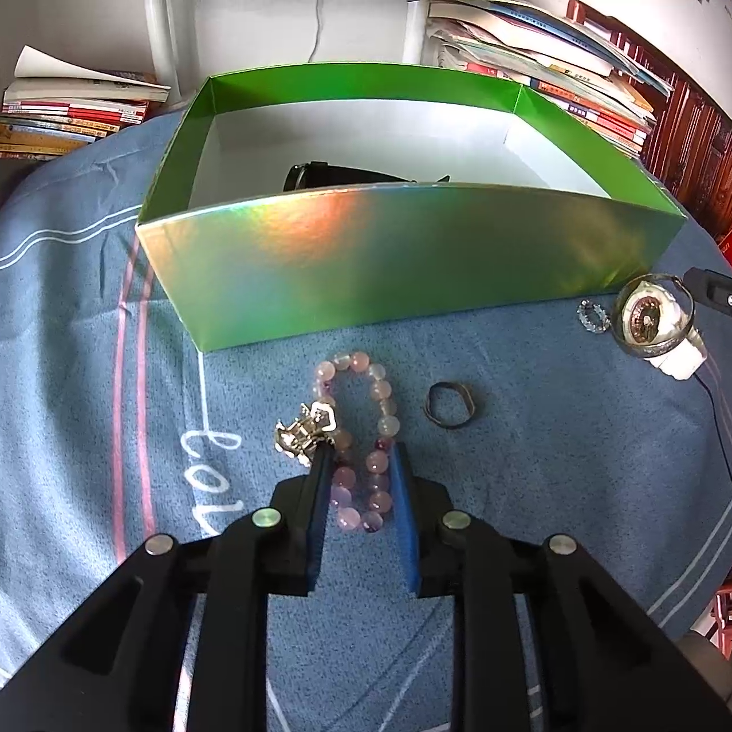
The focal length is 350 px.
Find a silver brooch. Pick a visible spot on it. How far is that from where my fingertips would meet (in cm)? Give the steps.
Where the fingertips would meet: at (354, 456), depth ≈ 13.1 cm
Silver brooch: at (297, 440), depth ≈ 12.9 cm
Forward = object depth − fingertip depth = 12.9 − 13.1 = -0.2 cm
Right of the fingertips ≈ -2.2 cm
Down from the fingertips ≈ -0.6 cm
Total distance = √(forward² + right² + down²) = √((-0.2)² + (-2.2)² + (-0.6)²) = 2.3 cm
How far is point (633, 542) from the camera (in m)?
0.11
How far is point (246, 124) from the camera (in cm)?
22.1
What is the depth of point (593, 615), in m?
0.04
